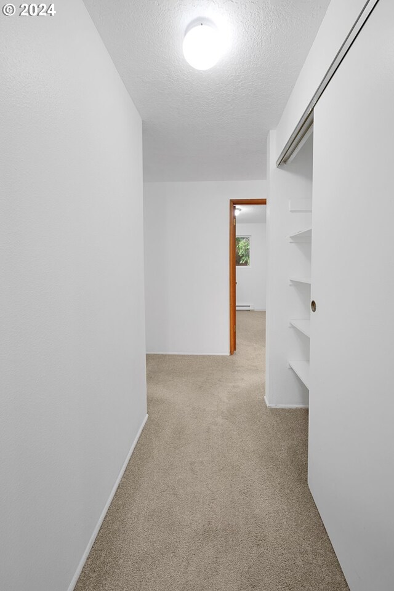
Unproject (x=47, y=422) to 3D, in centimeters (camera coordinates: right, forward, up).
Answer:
(-48, 100, -41)

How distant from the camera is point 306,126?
183 cm

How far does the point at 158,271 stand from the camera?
4.33 meters

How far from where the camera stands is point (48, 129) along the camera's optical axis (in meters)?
1.03

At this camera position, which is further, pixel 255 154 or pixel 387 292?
pixel 255 154

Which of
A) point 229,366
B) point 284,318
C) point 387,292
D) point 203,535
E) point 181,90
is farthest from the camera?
point 229,366

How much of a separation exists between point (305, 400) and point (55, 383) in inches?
89.9

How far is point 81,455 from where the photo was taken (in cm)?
128

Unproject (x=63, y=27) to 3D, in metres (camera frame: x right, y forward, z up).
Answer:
(-0.48, 1.13, 0.97)

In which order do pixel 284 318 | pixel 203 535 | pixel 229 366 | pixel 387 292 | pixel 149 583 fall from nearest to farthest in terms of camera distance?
pixel 387 292 < pixel 149 583 < pixel 203 535 < pixel 284 318 < pixel 229 366

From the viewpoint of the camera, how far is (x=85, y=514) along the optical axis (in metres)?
1.30

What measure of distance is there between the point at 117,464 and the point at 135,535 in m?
0.41

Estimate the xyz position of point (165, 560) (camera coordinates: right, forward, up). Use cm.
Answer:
(-13, 130, -111)

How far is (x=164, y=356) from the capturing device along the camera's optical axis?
427 cm

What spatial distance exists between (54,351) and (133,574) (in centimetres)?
97

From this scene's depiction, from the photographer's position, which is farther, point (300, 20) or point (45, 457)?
point (300, 20)

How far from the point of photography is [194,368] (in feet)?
12.4

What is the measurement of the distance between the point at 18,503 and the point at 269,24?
2101 mm

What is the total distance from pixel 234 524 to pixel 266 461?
55 cm

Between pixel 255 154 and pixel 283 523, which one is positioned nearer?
pixel 283 523

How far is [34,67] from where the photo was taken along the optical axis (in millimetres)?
941

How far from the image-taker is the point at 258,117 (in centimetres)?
236

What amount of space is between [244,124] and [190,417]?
241cm
